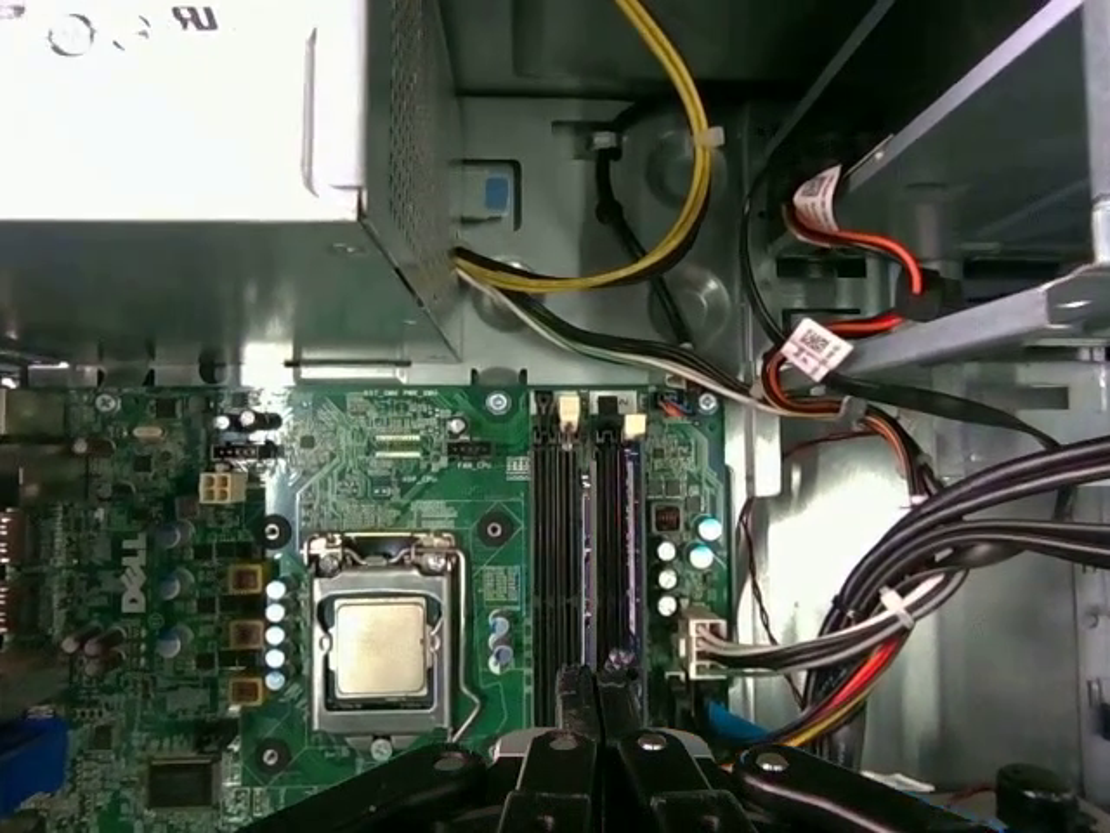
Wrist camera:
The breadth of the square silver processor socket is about 1.2 in.
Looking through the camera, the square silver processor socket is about 8.9 in away.
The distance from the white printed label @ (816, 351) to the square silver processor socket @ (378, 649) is 6.5 in.
